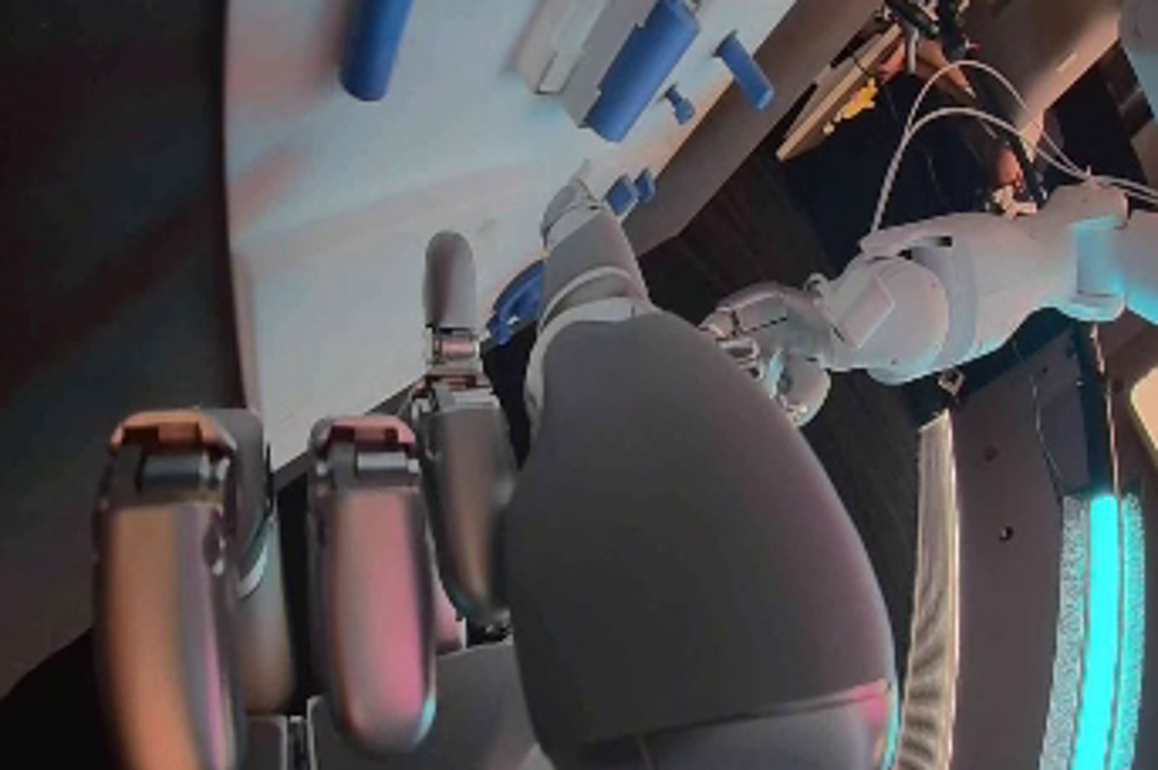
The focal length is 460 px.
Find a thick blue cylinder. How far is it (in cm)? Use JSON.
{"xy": [666, 35], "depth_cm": 15.8}
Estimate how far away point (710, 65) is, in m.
0.270
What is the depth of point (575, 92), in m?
0.180
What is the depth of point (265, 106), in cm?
10.2
